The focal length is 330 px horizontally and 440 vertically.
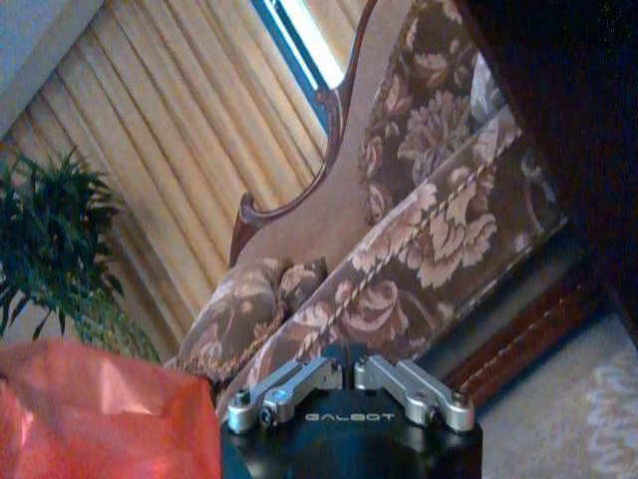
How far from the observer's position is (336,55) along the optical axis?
220.7 cm

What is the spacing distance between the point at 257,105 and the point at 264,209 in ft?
1.828

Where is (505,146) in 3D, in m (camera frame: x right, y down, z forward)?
(0.393, -0.159, 0.692)

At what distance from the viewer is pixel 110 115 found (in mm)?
2427

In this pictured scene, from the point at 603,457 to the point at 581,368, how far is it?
0.190m

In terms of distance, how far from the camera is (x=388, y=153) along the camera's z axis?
1332 millimetres

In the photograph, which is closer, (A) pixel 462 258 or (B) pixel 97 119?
(A) pixel 462 258

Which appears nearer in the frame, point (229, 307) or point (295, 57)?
point (229, 307)

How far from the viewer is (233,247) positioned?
1822mm

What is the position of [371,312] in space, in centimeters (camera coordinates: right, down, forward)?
(11.0, 11.6, 73.8)

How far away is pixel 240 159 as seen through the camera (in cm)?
235.9

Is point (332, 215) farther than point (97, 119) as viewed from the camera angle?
No

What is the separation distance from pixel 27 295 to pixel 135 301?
79.2 cm

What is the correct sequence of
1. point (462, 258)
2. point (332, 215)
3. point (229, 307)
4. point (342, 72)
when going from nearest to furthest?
point (462, 258), point (229, 307), point (332, 215), point (342, 72)

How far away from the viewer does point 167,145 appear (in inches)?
94.52

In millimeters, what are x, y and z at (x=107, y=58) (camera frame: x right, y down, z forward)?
(-1609, -1038, 2381)

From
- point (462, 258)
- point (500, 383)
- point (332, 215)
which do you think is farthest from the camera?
point (332, 215)

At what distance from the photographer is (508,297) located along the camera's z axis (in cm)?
78.0

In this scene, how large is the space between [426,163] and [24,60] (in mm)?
2682

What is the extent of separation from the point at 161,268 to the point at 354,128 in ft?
5.730

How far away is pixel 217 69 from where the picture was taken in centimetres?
230.2

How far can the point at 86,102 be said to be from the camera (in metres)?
2.432

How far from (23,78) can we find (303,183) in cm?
203.0
